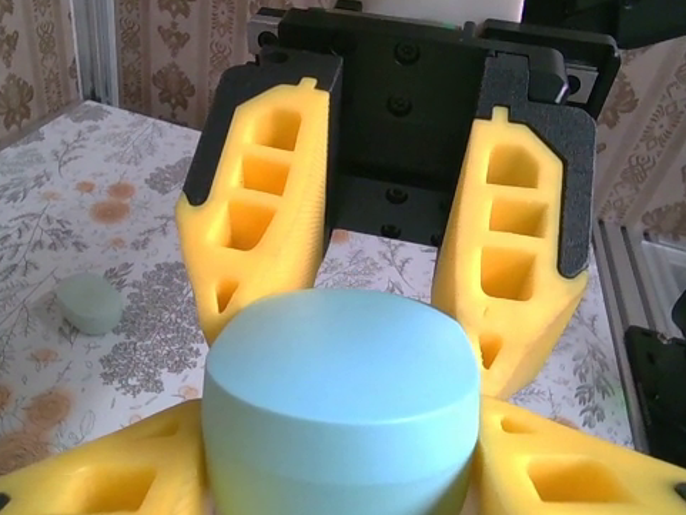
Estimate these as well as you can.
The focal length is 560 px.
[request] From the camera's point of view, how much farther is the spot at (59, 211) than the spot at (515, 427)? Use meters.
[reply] Approximately 0.482 metres
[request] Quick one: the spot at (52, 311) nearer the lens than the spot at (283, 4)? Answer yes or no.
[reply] Yes
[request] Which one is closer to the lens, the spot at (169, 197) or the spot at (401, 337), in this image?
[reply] The spot at (401, 337)
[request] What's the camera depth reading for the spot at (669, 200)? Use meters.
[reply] Approximately 0.706 metres
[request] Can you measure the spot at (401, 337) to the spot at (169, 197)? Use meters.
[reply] Approximately 0.580 metres
